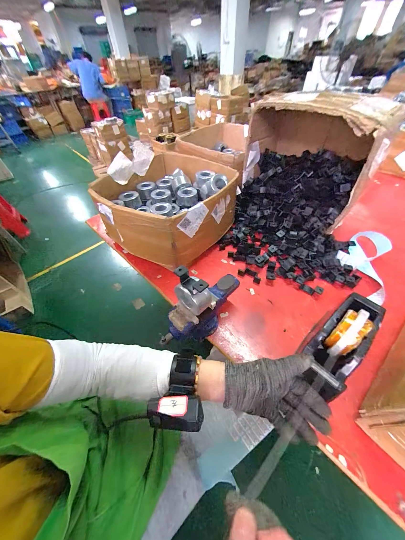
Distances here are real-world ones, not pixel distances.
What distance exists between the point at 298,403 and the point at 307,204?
509 mm

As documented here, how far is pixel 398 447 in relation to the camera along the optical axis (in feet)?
0.835

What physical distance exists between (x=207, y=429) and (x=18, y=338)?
373mm

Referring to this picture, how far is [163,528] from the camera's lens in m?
0.329

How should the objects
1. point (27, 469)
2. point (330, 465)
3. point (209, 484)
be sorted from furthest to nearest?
point (330, 465)
point (209, 484)
point (27, 469)

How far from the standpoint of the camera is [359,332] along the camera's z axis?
0.294 m

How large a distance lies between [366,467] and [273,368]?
215 millimetres

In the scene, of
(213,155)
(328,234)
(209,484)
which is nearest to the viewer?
(209,484)

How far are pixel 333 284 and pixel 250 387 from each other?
14.85 inches

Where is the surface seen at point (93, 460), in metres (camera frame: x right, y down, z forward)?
(-0.176, 0.309, 0.310)

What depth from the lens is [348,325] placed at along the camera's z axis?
1.018 feet

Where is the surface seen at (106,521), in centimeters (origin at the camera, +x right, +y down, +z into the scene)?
(-14.7, 38.5, 29.2)

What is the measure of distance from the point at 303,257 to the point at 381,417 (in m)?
0.349

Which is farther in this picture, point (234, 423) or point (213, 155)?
point (213, 155)

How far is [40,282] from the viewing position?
146.1 centimetres

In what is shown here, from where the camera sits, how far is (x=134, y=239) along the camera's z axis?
50.8 cm

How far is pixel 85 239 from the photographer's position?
2.258 metres

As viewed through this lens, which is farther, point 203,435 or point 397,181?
point 397,181

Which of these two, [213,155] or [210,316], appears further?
[213,155]

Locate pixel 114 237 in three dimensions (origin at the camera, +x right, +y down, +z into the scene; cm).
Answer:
(-27.8, -10.1, 60.3)

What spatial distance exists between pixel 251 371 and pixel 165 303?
1.205 metres

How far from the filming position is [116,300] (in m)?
1.452

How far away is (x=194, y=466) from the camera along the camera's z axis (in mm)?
360
